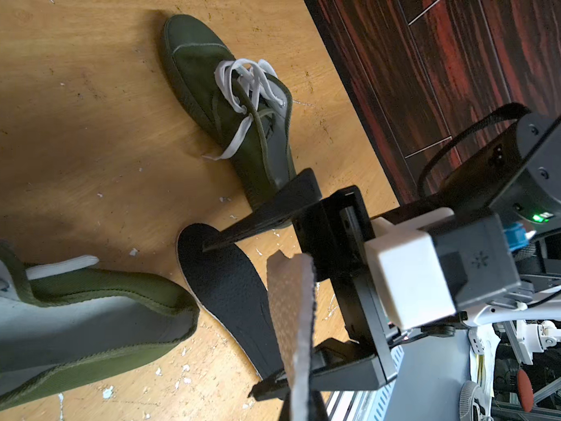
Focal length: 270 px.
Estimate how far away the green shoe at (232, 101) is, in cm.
31.1
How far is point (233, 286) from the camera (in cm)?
33.3
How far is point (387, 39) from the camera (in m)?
0.582
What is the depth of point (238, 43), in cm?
42.4
